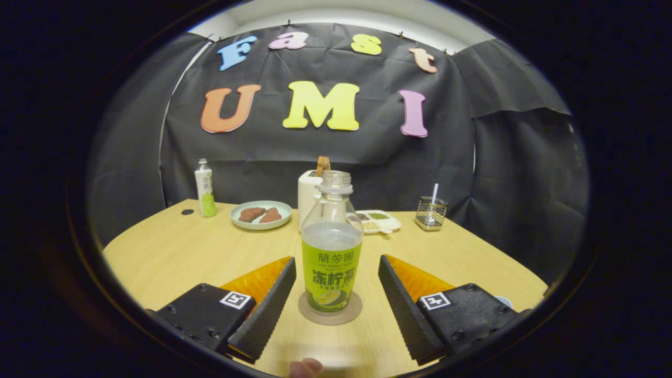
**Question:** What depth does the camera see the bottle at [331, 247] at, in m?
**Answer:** ~0.139 metres

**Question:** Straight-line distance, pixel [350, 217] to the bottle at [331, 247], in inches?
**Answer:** ~1.4 inches

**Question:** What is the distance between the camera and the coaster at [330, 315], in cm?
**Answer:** ~16.7 centimetres

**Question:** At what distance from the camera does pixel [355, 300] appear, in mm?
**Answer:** ~204 millimetres

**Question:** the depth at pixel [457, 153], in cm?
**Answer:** ~76.5 centimetres

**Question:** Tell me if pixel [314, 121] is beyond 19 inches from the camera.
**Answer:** Yes

